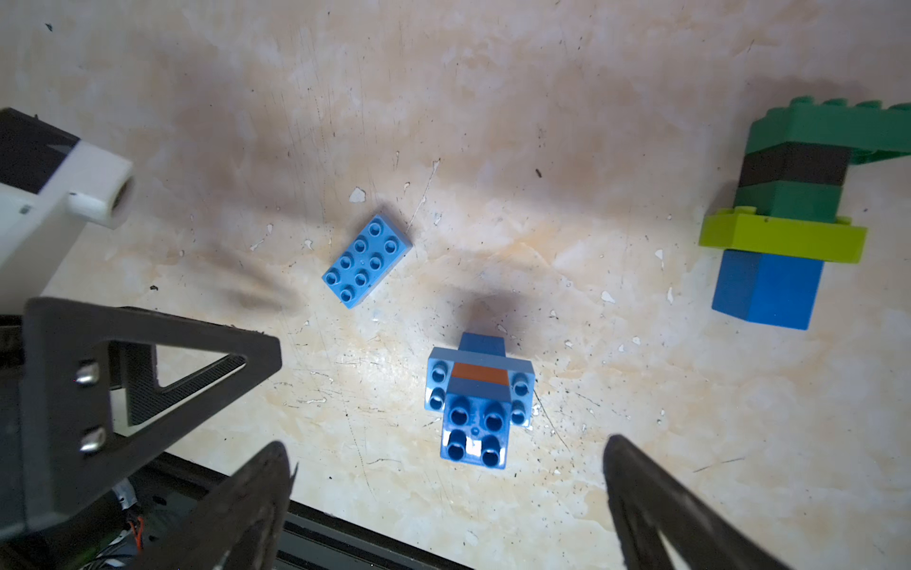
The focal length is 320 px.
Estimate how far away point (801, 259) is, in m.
0.181
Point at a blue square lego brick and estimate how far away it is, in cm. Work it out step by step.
Pixel: (381, 246)
Edges: (335, 294), (397, 228)
Span in the image = sqrt((397 - 335)^2 + (294 - 228)^2) = 91 px
Actual span ≈ 6.6 cm
Distance = focal length * actual span / span in the image = 320 * 6.6 / 91 = 23.2 cm
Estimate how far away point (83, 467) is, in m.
0.106
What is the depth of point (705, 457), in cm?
22.9
